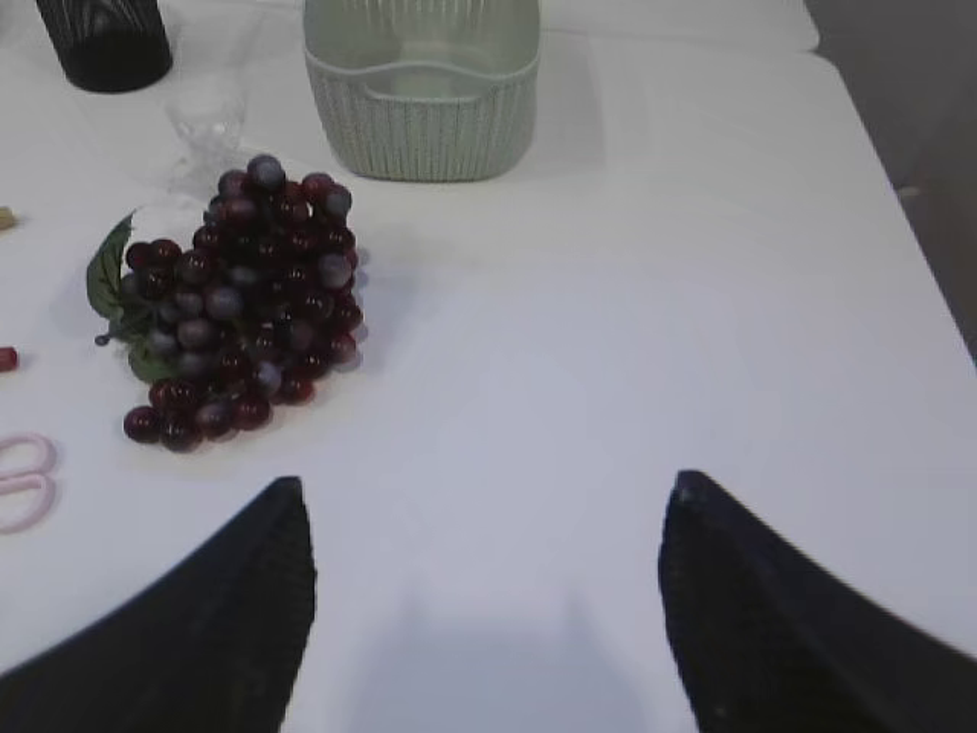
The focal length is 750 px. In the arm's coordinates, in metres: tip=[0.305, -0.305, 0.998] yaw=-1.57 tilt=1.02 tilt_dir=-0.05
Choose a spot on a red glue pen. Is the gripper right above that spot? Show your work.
Red glue pen: at (8, 359)
Where the gripper would land: (429, 708)
Error right in the image ≈ -0.225 m
Error up in the image ≈ 0.171 m
Image right, in the arm's axes = (cos(yaw), sin(yaw)) = (cos(-1.57), sin(-1.57)) = (0.001, -1.000)
Image up, in the arm's axes = (-sin(yaw), cos(yaw)) = (1.000, 0.001)
Move = error right × image right + error up × image up = -0.225 × (0.001, -1.000) + 0.171 × (1.000, 0.001) = (0.171, 0.225) m
Goal = tip + move = (0.305, -0.305) + (0.171, 0.225) = (0.476, -0.080) m
Distance to move = √(0.171² + 0.225²) = 0.283 m
Lined up (within 0.02 m)? 0.283 ≥ 0.02, so no
